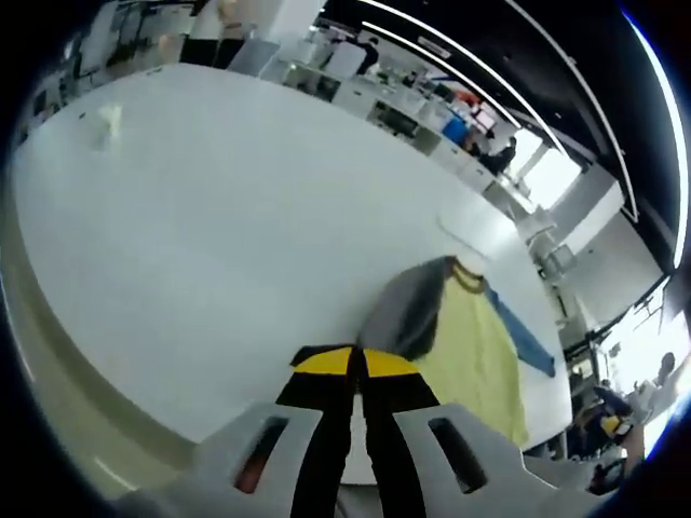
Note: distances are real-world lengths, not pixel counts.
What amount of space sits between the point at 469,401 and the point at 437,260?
0.948 feet

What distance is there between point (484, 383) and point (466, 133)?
2.55m

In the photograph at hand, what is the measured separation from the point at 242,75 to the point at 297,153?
875 mm

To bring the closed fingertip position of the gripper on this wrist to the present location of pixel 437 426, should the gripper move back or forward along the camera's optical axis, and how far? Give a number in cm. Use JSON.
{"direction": "back", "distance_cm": 7.2}

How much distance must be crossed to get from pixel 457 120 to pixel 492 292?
90.80 inches

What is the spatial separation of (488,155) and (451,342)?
2.76 metres

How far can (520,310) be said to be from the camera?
21.99 inches

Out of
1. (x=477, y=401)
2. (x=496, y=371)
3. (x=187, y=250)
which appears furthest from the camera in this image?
(x=496, y=371)

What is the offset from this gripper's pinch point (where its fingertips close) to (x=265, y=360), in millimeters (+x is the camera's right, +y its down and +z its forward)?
(-94, 66, 88)

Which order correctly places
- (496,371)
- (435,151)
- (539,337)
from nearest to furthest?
(496,371) < (539,337) < (435,151)

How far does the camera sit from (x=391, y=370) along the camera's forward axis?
0.281ft

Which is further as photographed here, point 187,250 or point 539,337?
point 539,337

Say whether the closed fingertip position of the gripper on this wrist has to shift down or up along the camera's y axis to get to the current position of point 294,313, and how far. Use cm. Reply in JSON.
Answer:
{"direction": "down", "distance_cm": 2.4}

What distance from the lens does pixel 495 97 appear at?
4.69m

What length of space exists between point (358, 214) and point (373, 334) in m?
0.25

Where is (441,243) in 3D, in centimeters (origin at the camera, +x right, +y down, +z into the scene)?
(21.3, -2.2, 53.8)

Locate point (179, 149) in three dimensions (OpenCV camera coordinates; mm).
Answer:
(-359, -211, 331)

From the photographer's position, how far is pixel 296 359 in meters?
0.22

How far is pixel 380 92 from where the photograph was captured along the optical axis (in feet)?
7.04

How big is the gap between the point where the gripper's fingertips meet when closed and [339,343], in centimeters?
15.5

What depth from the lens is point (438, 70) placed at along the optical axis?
4.84 m

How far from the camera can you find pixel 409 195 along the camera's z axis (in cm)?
62.4

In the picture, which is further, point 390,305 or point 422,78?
point 422,78

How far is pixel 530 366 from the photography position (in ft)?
1.36

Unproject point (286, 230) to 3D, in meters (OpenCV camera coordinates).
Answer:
(-0.105, -0.034, 0.341)

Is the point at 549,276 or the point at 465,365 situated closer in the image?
the point at 465,365

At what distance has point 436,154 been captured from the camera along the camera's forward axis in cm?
218.1
